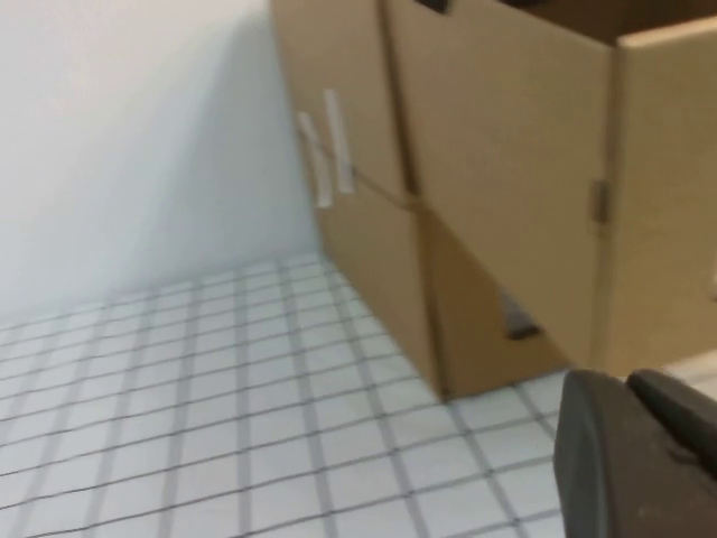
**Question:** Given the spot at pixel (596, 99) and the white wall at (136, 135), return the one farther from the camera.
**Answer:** It's the white wall at (136, 135).

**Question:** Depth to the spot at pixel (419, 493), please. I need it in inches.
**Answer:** Roughly 15 in from the viewpoint.

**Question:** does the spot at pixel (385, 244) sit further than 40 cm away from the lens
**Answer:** yes

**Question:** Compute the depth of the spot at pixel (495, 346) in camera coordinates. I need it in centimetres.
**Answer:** I'd estimate 45 cm.

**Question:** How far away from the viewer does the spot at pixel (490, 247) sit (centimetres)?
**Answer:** Its depth is about 31 cm.

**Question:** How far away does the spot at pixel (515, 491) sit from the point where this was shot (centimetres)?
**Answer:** Around 38 cm.

